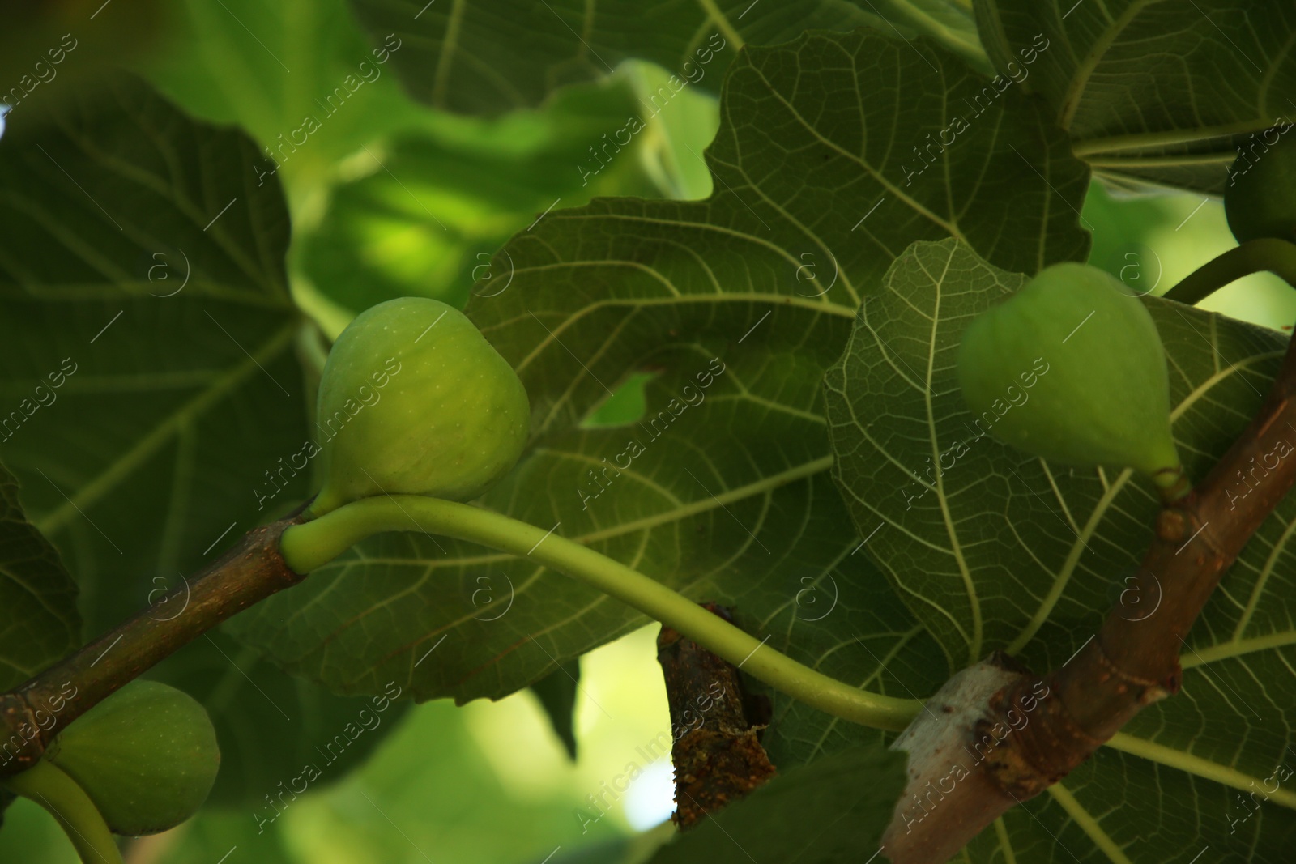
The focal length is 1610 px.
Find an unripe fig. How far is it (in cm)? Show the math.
Location: (1072, 375)
Endpoints: (989, 310), (1181, 473)
Apparent span = √((1181 - 989)² + (473 - 310)²) = 252 px
Physical span ≈ 3.8 cm
Depth = focal length · physical span / apparent span = 1610 · 3.8 / 252 = 24.3 cm
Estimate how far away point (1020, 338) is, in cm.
24.0
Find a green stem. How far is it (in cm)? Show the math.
Location: (602, 578)
Endpoints: (296, 526), (918, 708)
Apparent span = √((918 - 296)² + (708 - 526)²) = 648 px
Physical span ≈ 10.5 cm
Depth = focal length · physical span / apparent span = 1610 · 10.5 / 648 = 26.1 cm
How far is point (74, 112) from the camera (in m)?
0.370
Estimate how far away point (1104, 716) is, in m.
0.257
